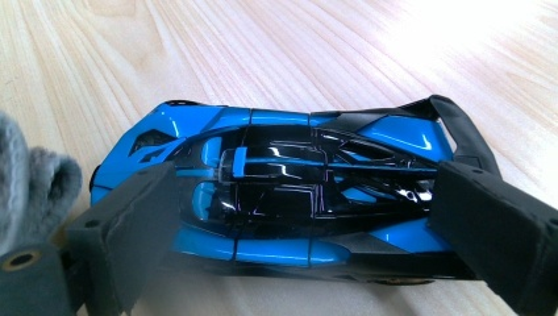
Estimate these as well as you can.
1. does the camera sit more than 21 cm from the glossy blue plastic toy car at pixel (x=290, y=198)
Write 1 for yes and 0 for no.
0
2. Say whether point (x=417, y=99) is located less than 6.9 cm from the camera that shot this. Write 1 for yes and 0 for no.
0
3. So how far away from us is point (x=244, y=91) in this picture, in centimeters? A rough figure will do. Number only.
16
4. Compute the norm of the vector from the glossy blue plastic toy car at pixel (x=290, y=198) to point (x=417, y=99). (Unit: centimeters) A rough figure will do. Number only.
11
